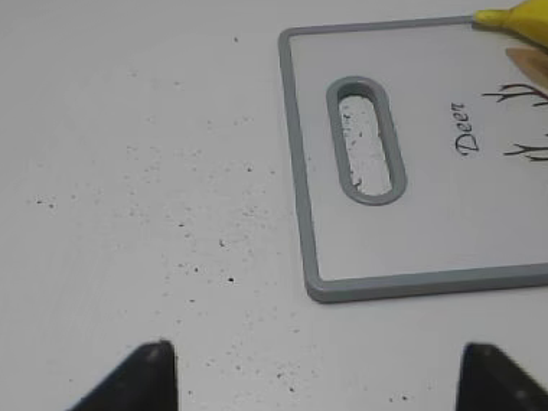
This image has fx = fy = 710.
### For this image, determine the depth of the point at column 78, row 94. In mm, please.
Around 485 millimeters.

### How far is the point at column 105, row 116 to the point at column 36, row 46 in mm?
The distance is about 92 millimeters.

### Find the distance between the point at column 532, row 260 and the camera. In mm, please.
Depth: 383 millimeters.

### how far past the point at column 162, row 302 is the point at column 105, row 116, depth-wise
In mm, please.
Roughly 88 millimeters.

### Given the point at column 36, row 46 and the point at column 355, row 306, return the one farther from the camera.
I'd go with the point at column 36, row 46.

### Depth of the point at column 397, row 342 from the viewer in mm?
Looks like 364 millimeters.

